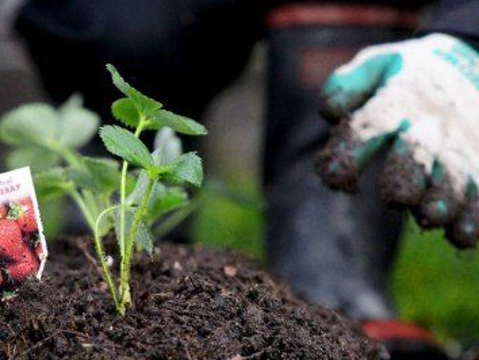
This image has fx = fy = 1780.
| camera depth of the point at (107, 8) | 6 feet |
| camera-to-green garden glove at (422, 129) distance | 4 feet |
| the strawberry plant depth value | 4 feet |
